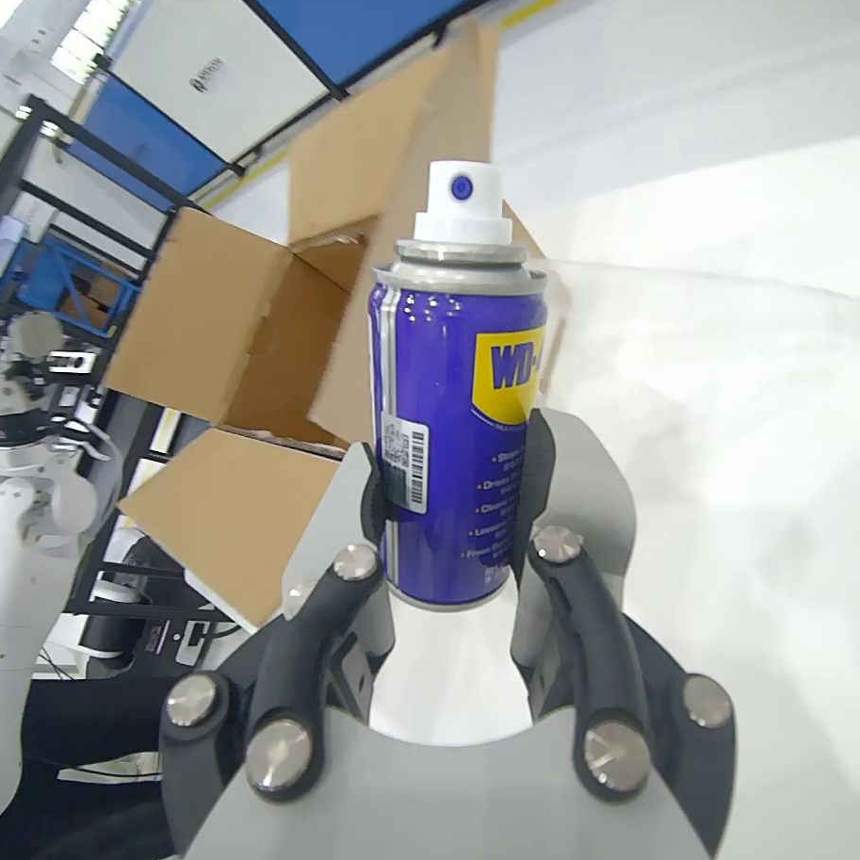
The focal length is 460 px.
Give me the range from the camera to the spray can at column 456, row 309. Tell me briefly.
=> Roughly 9.3cm.
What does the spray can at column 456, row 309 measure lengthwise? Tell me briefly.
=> It measures roughly 10.8cm.
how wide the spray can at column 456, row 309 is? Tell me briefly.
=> Around 3.9cm, I'd say.
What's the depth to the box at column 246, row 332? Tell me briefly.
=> It's about 51.7cm away.
